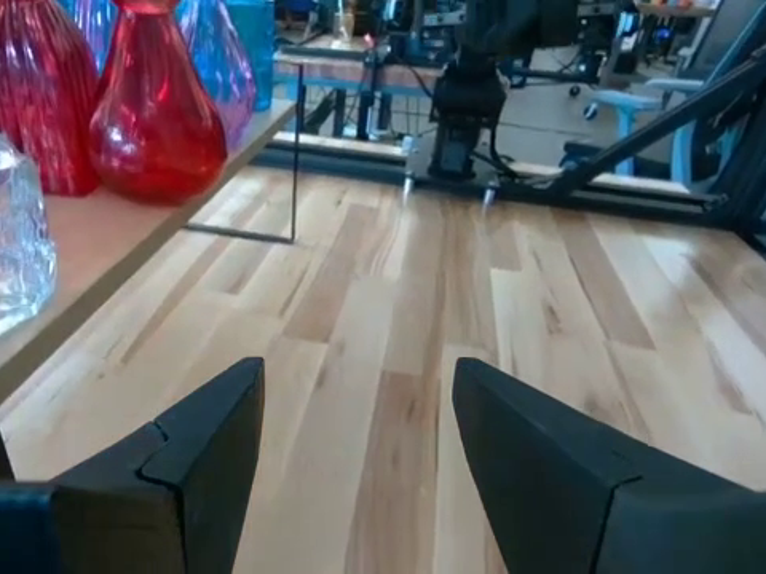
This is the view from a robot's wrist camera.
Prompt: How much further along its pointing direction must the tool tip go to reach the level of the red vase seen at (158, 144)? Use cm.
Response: The forward distance from the fingertips along the gripper's axis to the red vase seen at (158, 144) is 15.2cm.

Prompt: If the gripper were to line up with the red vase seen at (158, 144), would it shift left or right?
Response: For alignment with the red vase seen at (158, 144), the direction of travel is left.

